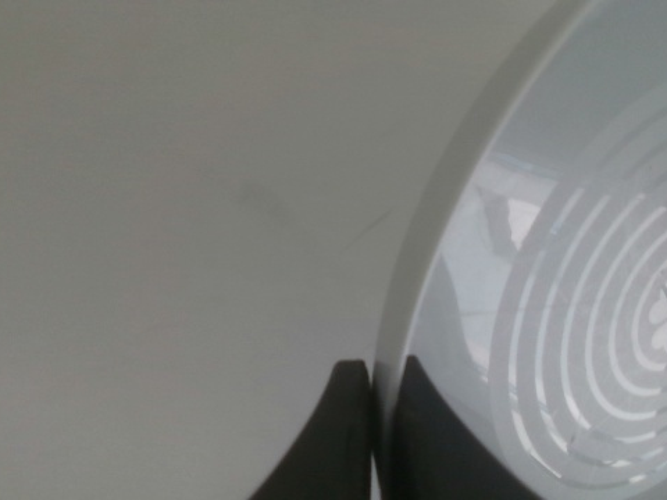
Quick one: point column 243, row 43 nearer the lens than point column 460, row 275?
nope
Farther one, point column 96, row 168 or point column 413, row 350? Reply in plain English.
The more distant is point column 96, row 168.
Quick one: point column 374, row 189 or point column 635, row 36, which is farther out from the camera? Reply in plain English.
Point column 374, row 189 is the farther one.
Estimate how far the grey bowl @ column 613, row 250 lies from point column 243, row 43 in the physical scene. No need to be exact. Reply in plain English.
Roughly 118 mm in a straight line.
What distance separates the grey bowl @ column 613, row 250 from the camera? No need to be exact. Reply in plain English.
Approximately 157 mm.
Now find how far point column 588, row 47 is from point column 635, row 36. No need to be exact. Reply in plain English.
Best guess: 13 mm.
